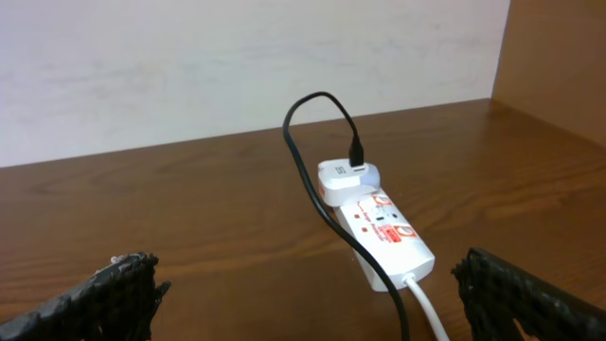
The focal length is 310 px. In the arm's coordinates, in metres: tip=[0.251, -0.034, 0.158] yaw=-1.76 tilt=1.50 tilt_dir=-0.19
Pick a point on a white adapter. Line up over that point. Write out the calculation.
White adapter: pixel (347, 183)
Going straight down, the gripper lands: below the image
Error right in the image ≈ 0.042 m
Error up in the image ≈ 0.222 m
Image right, in the arm's axes = (cos(yaw), sin(yaw)) = (cos(-1.76), sin(-1.76)) = (-0.188, -0.982)
Image up, in the arm's axes = (-sin(yaw), cos(yaw)) = (0.982, -0.188)
Move = error right * image right + error up * image up = 0.042 * (-0.188, -0.982) + 0.222 * (0.982, -0.188) = (0.210, -0.083) m
New position = tip + move = (0.251, -0.034) + (0.210, -0.083) = (0.461, -0.117) m
Length of the move = sqrt(0.210^2 + (-0.083)^2) = 0.226 m
Lined up before the move (within 0.02 m)? 0.226 >= 0.02, so no
